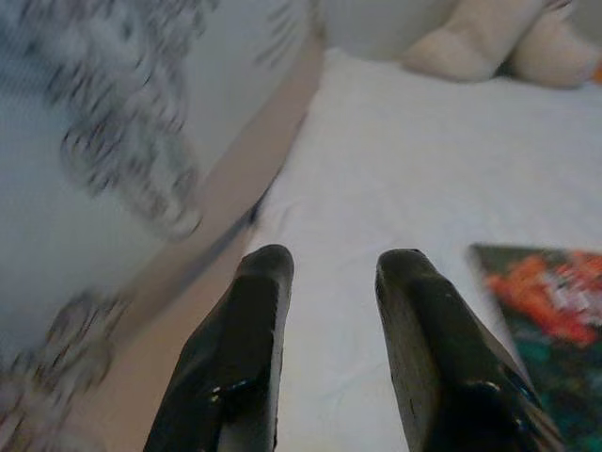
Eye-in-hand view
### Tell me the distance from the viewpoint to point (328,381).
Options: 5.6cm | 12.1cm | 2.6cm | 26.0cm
26.0cm

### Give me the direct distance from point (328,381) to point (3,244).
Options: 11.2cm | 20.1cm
20.1cm

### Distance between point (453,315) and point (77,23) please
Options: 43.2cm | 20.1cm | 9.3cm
20.1cm

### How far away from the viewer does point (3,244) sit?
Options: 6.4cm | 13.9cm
13.9cm

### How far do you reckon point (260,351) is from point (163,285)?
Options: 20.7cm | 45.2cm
20.7cm

